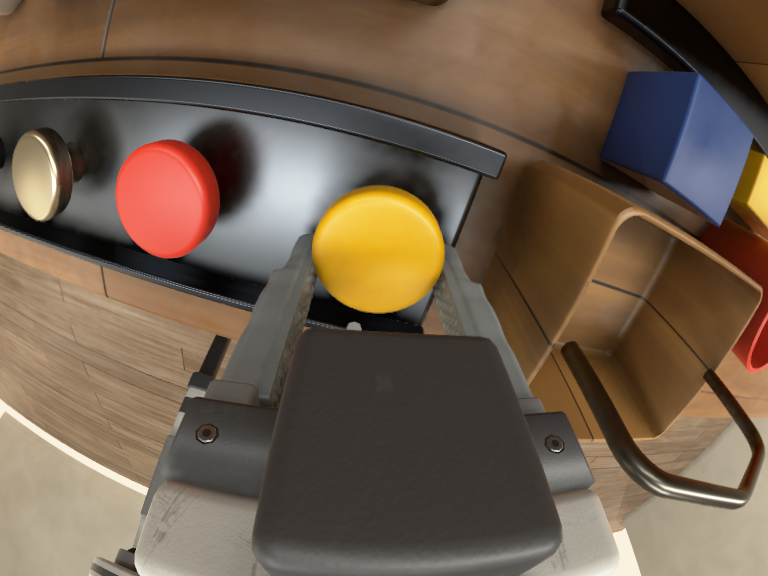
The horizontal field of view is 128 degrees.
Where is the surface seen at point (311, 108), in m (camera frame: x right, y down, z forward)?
(-0.028, -0.070, 0.119)

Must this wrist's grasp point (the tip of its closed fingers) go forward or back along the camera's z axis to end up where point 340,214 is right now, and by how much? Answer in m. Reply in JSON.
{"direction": "back", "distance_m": 0.043}

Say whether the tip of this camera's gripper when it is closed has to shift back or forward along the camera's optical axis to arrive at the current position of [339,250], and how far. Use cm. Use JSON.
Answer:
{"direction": "back", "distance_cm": 3.5}

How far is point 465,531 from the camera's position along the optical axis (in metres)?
0.026

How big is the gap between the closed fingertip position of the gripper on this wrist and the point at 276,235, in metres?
0.052

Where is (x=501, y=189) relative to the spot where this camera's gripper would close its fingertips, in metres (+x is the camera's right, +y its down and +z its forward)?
(0.069, -0.038, 0.010)

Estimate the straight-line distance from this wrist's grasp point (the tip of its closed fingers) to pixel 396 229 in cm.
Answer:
4.1

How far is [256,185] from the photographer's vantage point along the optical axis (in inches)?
6.09

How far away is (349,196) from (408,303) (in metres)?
0.051

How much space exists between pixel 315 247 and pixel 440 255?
4.9cm

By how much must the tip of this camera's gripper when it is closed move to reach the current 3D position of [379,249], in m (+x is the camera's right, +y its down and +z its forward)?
(0.002, 0.002, -0.036)

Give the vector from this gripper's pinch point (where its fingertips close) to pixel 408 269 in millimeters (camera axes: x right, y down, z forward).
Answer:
(14, 9, -31)

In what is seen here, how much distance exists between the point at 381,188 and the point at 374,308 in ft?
0.165

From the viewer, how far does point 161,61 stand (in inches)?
5.44

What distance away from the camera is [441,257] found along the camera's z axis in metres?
0.134

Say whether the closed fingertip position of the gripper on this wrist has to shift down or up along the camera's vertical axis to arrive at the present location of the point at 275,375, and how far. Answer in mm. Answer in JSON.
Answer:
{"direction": "down", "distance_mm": 39}

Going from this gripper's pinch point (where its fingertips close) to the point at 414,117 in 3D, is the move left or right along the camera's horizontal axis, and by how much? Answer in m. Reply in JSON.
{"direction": "right", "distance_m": 0.019}

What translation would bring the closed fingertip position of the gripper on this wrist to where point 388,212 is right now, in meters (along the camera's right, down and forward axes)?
(0.005, -0.011, -0.043)

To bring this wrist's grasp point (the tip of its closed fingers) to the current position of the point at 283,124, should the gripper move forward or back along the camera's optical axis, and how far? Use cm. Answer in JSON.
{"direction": "back", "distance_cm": 2.8}

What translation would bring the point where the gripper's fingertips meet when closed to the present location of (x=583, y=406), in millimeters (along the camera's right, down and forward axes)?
(126, 89, 9)
